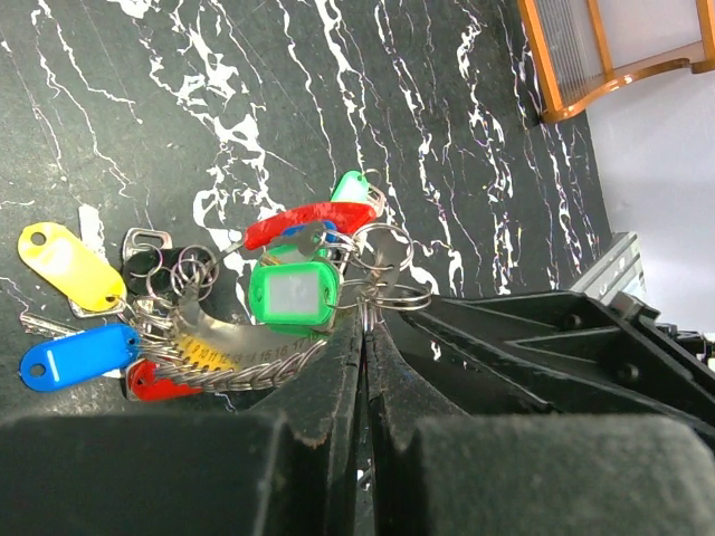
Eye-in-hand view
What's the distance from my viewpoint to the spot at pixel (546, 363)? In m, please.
Approx. 0.149 metres
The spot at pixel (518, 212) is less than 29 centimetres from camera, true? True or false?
False
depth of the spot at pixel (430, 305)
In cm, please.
Approx. 16.2 centimetres
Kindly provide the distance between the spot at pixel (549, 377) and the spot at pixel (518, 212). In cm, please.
Approx. 36.9 centimetres
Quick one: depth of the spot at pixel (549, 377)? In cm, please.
Approx. 14.6 centimetres
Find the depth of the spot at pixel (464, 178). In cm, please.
Approx. 42.9 centimetres
